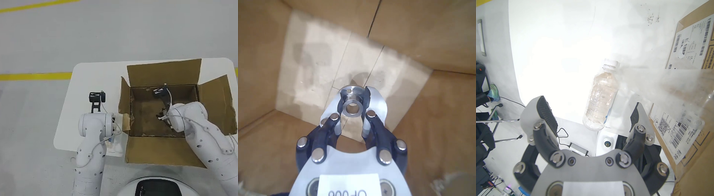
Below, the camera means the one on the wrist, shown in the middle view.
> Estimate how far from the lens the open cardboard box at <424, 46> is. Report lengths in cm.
About 9.3 centimeters.
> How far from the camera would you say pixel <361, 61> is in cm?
16.9 centimeters from the camera.
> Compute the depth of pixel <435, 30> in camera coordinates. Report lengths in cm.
Close to 6.2 centimeters.
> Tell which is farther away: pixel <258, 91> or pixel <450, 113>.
Pixel <258, 91>, it's more distant.
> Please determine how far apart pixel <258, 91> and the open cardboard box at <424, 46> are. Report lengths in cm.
The distance is about 26.2 centimeters.
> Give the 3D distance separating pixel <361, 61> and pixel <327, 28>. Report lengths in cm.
roughly 8.3 centimeters
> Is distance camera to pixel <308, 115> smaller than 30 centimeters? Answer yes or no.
Yes.
